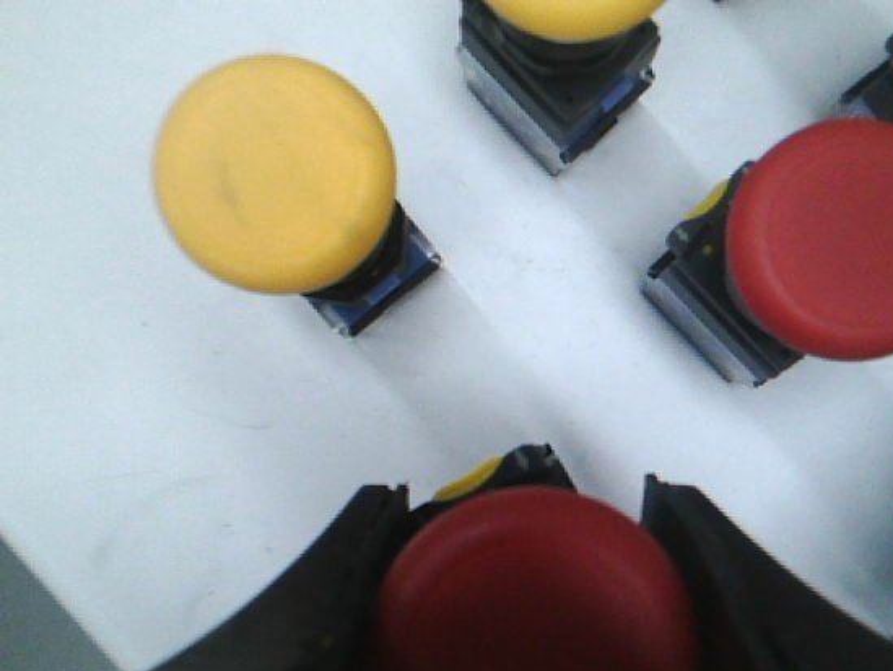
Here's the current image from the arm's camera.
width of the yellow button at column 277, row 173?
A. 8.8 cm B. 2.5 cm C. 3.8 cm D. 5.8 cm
C
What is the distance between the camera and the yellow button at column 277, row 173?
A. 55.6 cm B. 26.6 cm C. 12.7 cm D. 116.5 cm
C
